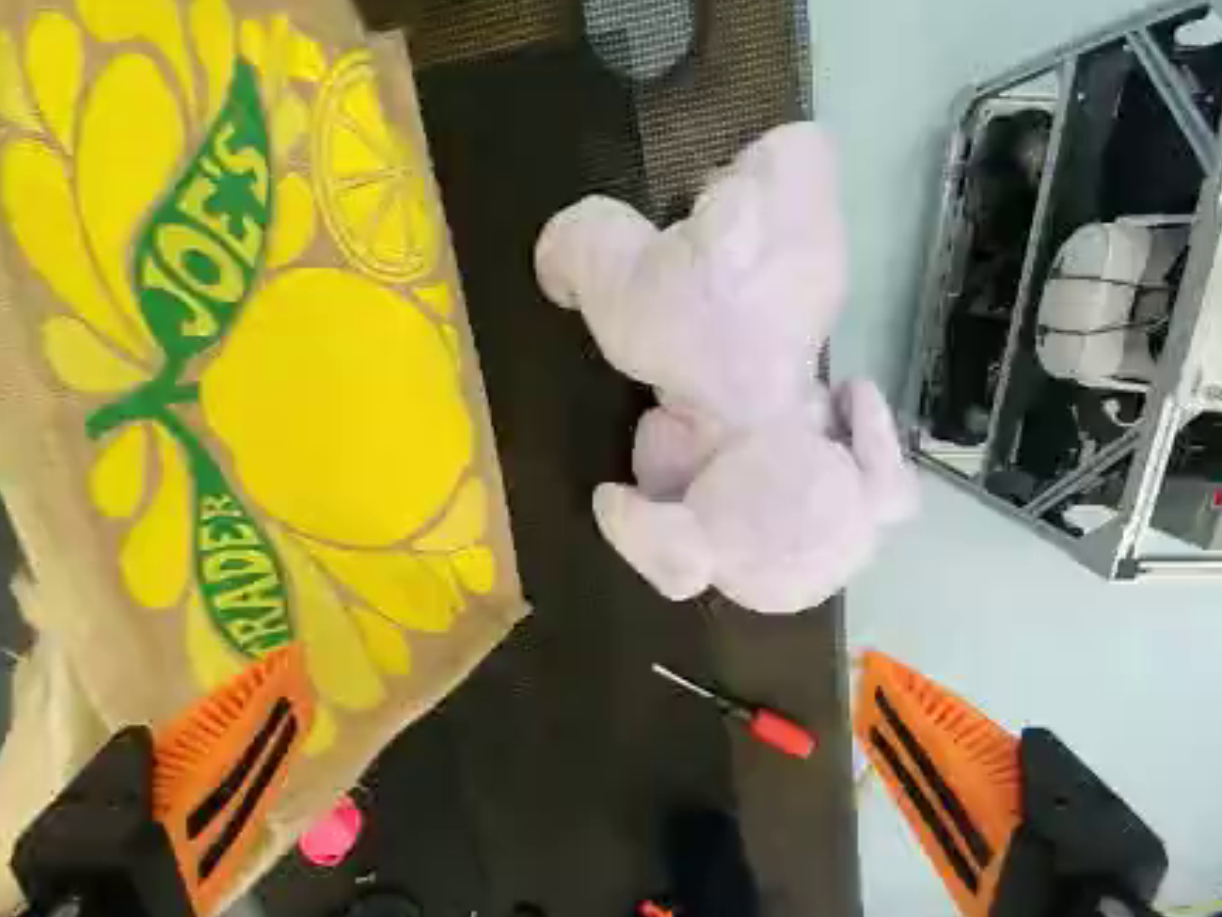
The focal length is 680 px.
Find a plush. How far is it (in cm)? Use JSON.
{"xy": [769, 486], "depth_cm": 38.6}
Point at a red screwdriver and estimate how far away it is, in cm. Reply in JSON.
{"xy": [769, 726], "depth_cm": 62.6}
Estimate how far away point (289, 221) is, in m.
0.37
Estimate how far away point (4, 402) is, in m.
0.25
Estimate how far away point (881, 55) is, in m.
1.01
